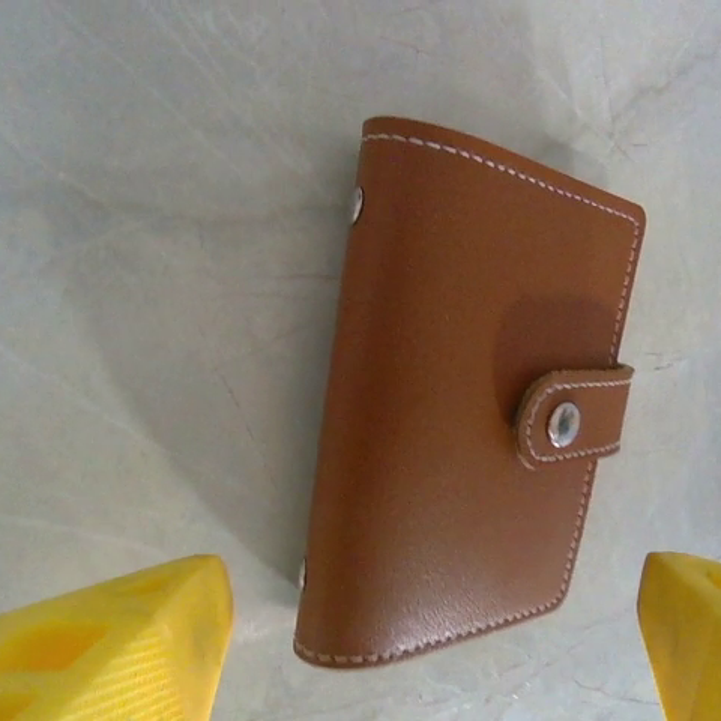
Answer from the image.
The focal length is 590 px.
To line the gripper up with the card holder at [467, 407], it needs to move 7 mm right.
In my own camera frame, to point at the card holder I have to go up.
Looking down the gripper's axis, the fingertips are behind the card holder by 33 mm.
